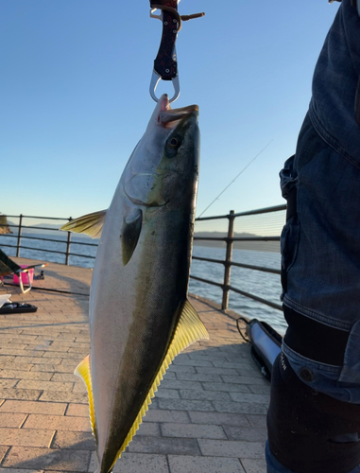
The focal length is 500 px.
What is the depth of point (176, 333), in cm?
161.9
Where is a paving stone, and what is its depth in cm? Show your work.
Location: (163, 446)
Opposite edges: (129, 445), (197, 446)
Span in the image = sqrt((197 - 129)^2 + (446 - 445)^2) = 68 px
Real span ≈ 28.0 cm
Distance from the camera = focal length * real span / span in the image = 500 * 28.0 / 68 = 205.9 cm
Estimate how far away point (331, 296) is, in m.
1.438
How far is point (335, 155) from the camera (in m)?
1.464
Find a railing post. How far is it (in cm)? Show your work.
Location: (228, 261)
Opposite edges: (224, 309), (231, 210)
Span in the image = sqrt((231 - 224)^2 + (309 - 210)^2) = 99 px
Real span ≈ 93.2 cm
Distance from the camera = focal length * real span / span in the image = 500 * 93.2 / 99 = 470.7 cm
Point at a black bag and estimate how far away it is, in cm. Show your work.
Location: (262, 343)
Opposite edges: (250, 320), (270, 378)
Span in the image = sqrt((270 - 250)^2 + (378 - 320)^2) = 61 px
Real span ≈ 37.8 cm
Distance from the camera = focal length * real span / span in the image = 500 * 37.8 / 61 = 309.8 cm
